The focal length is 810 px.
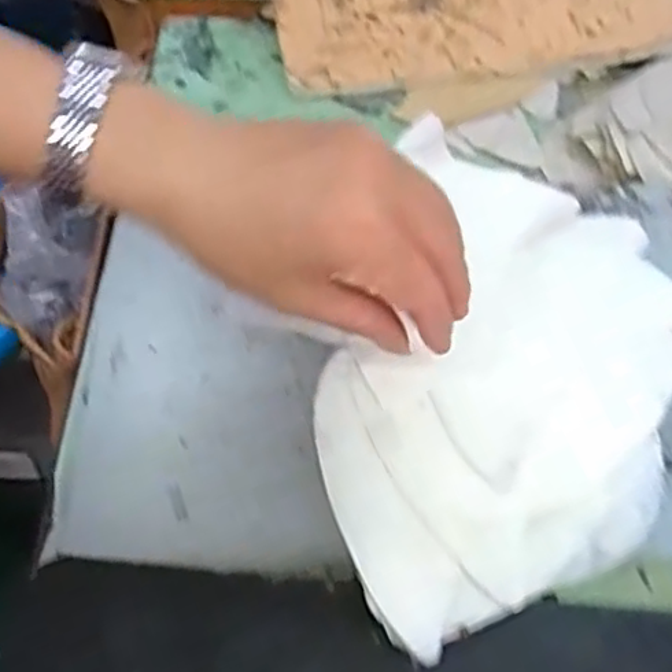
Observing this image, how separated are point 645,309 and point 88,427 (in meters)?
0.25

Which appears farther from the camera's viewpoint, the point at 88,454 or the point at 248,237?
the point at 88,454

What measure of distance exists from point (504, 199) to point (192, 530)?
206mm

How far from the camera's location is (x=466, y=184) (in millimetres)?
379

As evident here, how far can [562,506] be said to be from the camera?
0.32 m

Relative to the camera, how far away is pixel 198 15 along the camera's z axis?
0.52 meters

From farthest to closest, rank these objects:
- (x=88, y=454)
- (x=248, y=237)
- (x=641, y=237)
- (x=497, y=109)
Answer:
(x=497, y=109) > (x=641, y=237) > (x=88, y=454) > (x=248, y=237)

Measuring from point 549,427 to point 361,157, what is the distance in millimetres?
142

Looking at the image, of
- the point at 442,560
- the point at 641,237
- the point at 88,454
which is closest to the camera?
the point at 442,560

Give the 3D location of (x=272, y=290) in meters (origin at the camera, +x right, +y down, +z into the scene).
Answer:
(-0.021, -0.015, 0.269)

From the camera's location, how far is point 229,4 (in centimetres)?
52.7

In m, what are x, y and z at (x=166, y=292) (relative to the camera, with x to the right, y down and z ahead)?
(-0.078, -0.020, 0.370)

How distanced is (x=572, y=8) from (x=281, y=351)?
0.30 meters

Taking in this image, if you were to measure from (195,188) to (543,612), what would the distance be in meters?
0.20

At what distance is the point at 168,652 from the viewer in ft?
0.95

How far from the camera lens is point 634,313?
357 millimetres

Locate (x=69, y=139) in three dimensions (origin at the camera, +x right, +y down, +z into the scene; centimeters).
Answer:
(-8.6, -6.3, 25.5)

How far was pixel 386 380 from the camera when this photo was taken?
0.34 meters

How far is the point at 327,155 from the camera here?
256 mm

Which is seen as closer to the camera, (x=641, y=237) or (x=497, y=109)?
(x=641, y=237)

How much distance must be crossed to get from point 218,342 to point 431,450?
106 millimetres

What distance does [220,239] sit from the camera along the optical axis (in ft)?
0.85

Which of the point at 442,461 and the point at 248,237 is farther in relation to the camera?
the point at 442,461
